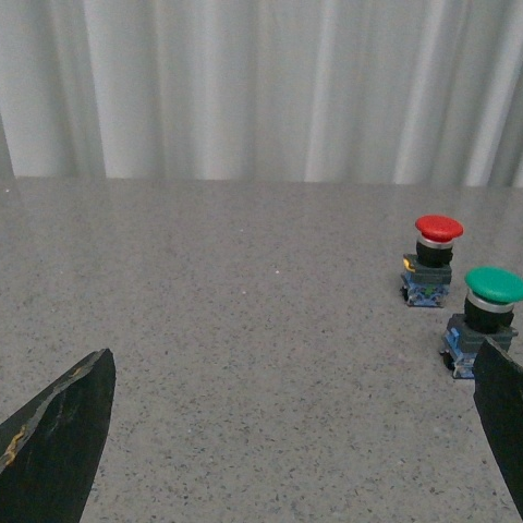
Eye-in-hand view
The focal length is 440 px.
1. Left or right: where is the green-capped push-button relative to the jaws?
right
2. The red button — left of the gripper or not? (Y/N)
N.
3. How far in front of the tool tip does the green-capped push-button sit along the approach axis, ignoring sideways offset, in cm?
16.2
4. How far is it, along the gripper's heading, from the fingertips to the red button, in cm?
24.4
